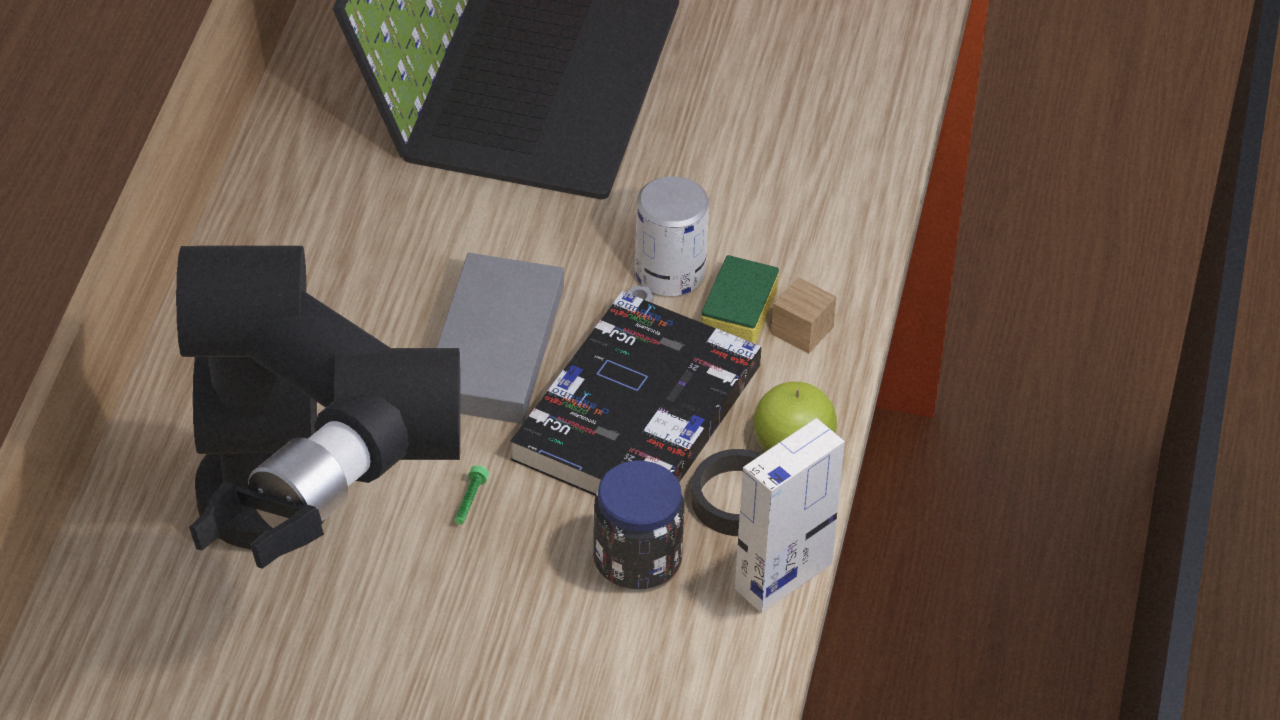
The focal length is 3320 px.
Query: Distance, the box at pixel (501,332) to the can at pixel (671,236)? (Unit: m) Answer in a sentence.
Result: The segment joining the box at pixel (501,332) and the can at pixel (671,236) has a length of 0.20 m.
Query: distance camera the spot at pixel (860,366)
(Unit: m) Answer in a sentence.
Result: The spot at pixel (860,366) is at a depth of 3.40 m.
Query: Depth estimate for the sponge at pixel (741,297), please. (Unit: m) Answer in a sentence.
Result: Looking through the camera, the sponge at pixel (741,297) is about 3.41 m away.
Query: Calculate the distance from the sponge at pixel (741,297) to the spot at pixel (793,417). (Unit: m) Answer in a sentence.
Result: In the real scene, the sponge at pixel (741,297) and the spot at pixel (793,417) are separated by 0.20 m, point to point.
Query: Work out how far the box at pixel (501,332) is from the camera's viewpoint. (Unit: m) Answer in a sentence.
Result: From the lens, the box at pixel (501,332) is about 3.37 m away.
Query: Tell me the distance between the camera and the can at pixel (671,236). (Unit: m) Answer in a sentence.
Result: The camera sees the can at pixel (671,236) at a depth of 3.39 m.
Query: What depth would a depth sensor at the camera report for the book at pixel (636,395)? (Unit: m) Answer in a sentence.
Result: The camera sees the book at pixel (636,395) at a depth of 3.32 m.
